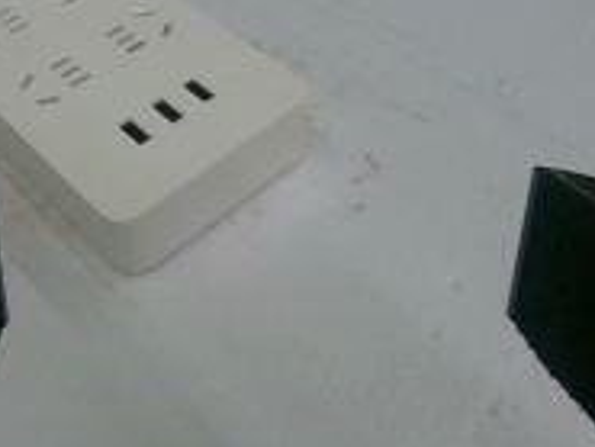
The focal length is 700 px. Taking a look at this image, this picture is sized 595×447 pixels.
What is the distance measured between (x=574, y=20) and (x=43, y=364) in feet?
0.830

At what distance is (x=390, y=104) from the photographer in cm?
27.9

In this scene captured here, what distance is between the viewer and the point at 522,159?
0.264 meters

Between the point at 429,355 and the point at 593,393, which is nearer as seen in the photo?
the point at 593,393

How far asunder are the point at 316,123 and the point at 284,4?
0.246ft

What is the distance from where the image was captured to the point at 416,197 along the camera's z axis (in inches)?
9.92

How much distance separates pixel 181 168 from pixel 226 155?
0.015m

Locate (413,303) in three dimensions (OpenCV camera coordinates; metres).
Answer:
(0.035, 0.026, 0.226)

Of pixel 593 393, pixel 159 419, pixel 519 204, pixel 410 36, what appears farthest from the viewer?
pixel 410 36

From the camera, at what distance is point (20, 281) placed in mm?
223

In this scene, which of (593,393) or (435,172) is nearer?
(593,393)

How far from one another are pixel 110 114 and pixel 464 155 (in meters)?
0.127

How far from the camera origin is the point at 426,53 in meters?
0.297

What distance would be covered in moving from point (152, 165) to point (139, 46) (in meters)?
0.058

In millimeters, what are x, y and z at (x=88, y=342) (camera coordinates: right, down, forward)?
(-65, 37, 211)

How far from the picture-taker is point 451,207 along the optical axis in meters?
0.250

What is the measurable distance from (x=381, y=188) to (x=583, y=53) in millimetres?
110

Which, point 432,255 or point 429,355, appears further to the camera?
point 432,255

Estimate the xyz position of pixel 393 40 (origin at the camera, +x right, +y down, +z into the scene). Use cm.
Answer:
(3.9, -7.6, 30.2)

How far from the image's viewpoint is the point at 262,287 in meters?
0.226

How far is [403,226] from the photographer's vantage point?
0.244 m

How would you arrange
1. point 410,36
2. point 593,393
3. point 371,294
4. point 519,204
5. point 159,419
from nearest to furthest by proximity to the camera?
point 593,393
point 159,419
point 371,294
point 519,204
point 410,36

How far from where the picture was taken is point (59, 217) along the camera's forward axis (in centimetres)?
23.9
